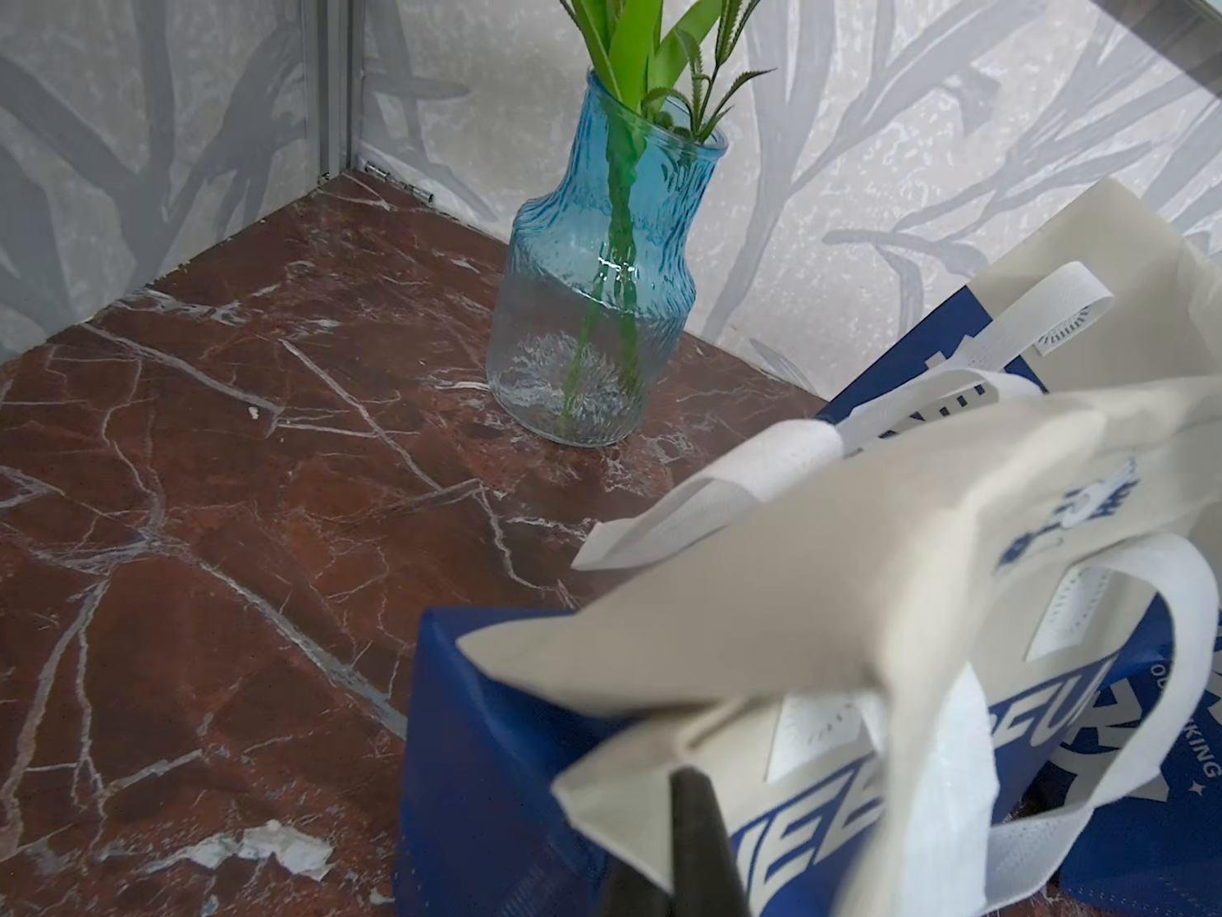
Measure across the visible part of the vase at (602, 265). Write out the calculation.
Physical size: about 19.0 cm
Edge pixels: (527, 427), (667, 129)
Apparent size = sqrt((667 - 527)^2 + (427 - 129)^2) = 329 px
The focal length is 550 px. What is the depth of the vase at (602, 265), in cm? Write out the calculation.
Depth = focal length * physical size / apparent size = 550 * 19.0 / 329 = 31.8 cm
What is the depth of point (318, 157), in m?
0.490
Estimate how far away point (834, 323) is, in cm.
58.9
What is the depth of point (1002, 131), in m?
0.469
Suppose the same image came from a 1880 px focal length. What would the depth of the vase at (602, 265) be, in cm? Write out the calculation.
Depth = focal length * physical size / apparent size = 1880 * 19.0 / 329 = 108.6 cm
